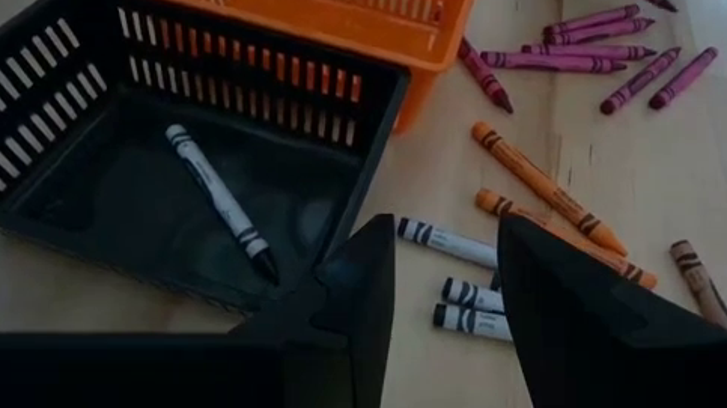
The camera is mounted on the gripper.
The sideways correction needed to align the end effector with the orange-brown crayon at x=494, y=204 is 0.031m right.
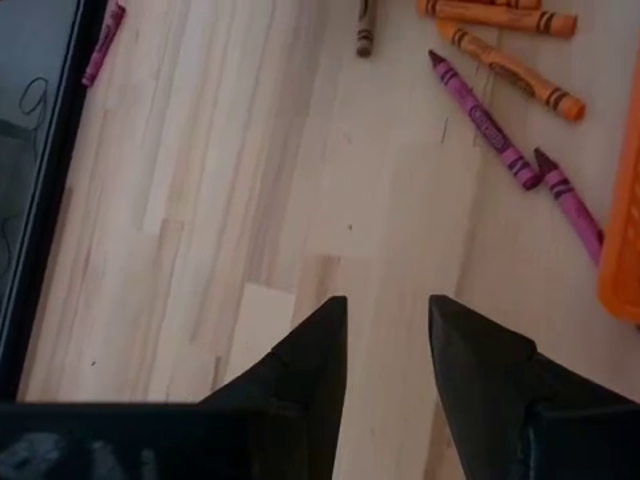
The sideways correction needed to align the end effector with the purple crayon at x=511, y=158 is 0.060m right.
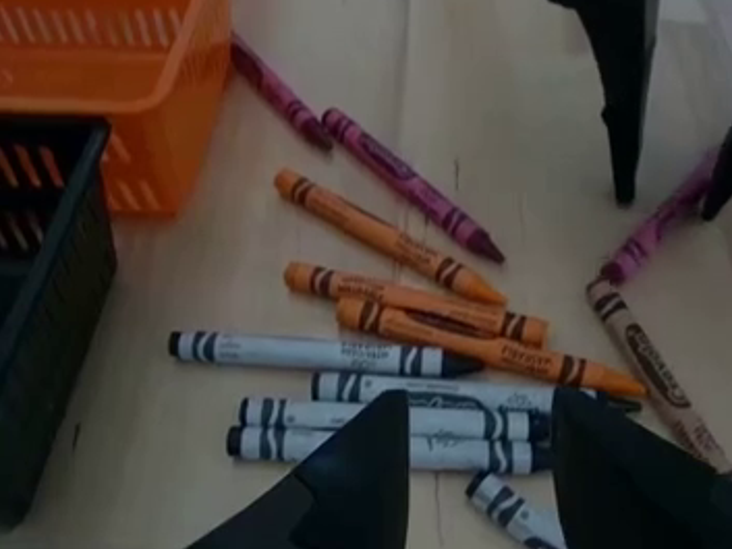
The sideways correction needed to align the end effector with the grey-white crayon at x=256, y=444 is 0.054m left.
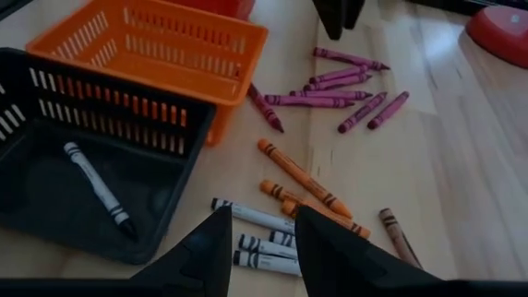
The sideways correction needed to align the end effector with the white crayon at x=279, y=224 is 0.018m right.
